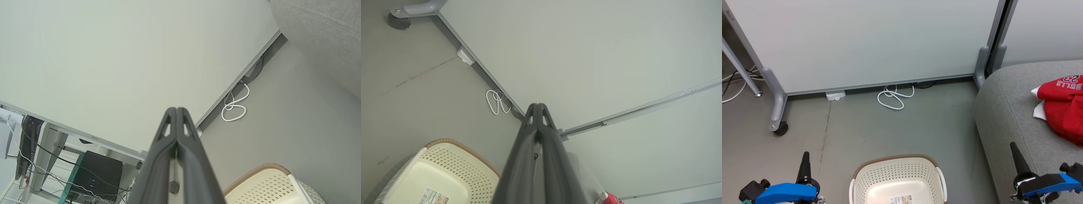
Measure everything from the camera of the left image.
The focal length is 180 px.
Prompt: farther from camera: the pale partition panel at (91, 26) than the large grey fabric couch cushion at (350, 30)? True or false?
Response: True.

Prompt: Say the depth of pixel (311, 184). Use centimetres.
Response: 45.5cm.

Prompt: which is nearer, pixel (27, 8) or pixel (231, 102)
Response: Pixel (27, 8).

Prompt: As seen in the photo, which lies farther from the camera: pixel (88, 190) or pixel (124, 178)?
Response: Pixel (124, 178).

